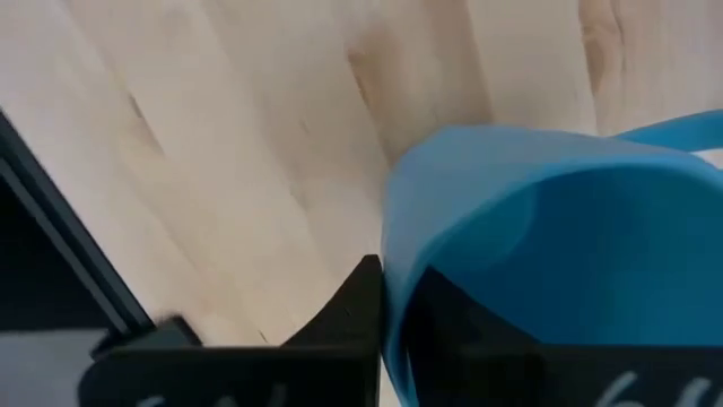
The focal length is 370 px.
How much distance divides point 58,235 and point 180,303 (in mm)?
66

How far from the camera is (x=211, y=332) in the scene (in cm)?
19.9

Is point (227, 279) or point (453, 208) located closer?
point (453, 208)

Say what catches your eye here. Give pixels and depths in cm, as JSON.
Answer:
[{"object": "small round blue ceramic mug", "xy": [566, 249], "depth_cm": 13.8}]

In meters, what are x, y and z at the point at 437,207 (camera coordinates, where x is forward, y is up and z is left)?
(0.090, 0.000, -0.019)

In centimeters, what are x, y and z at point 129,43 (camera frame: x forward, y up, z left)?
(14.9, 6.6, 9.3)

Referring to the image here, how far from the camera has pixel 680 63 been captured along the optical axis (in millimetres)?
147

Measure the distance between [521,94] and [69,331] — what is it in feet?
0.84

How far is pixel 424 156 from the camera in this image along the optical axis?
14.2cm

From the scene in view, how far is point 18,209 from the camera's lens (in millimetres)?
174

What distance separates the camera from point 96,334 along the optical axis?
20.0cm

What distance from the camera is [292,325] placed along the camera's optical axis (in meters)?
0.20

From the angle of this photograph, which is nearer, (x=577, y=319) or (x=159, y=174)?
(x=577, y=319)

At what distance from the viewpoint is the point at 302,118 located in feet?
0.52

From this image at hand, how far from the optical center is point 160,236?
17.9cm

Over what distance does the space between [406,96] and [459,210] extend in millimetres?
88

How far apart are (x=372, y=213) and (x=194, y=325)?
0.12m

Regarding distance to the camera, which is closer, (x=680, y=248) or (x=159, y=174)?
(x=680, y=248)
